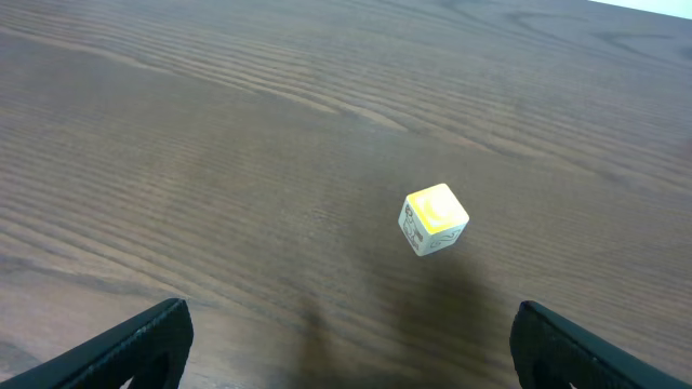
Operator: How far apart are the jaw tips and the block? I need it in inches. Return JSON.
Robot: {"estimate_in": 5.0}
